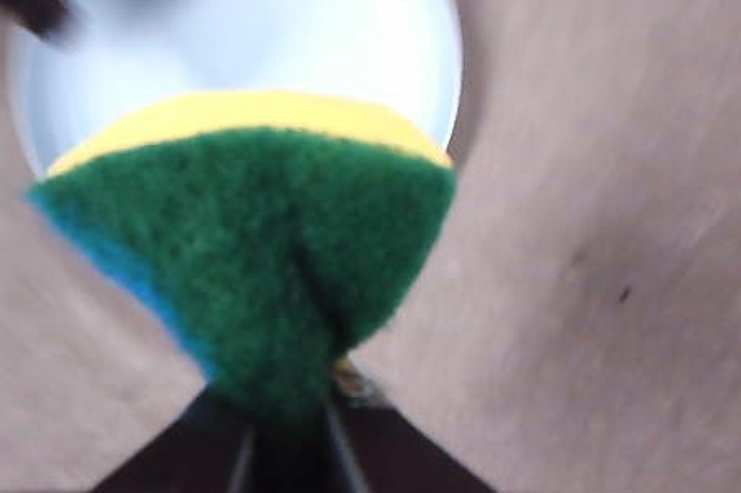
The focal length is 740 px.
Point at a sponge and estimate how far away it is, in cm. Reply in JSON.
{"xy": [269, 220], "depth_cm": 9.6}
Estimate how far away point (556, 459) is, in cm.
31.2
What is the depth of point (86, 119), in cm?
36.6
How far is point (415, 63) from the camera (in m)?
0.35
